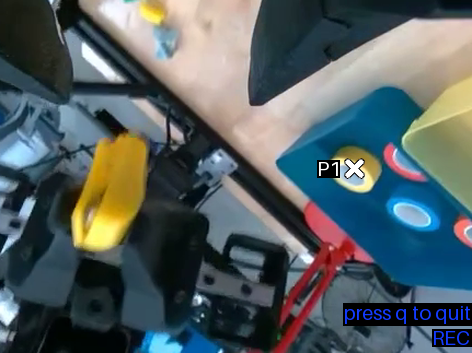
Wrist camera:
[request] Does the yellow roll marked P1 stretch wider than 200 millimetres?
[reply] No.
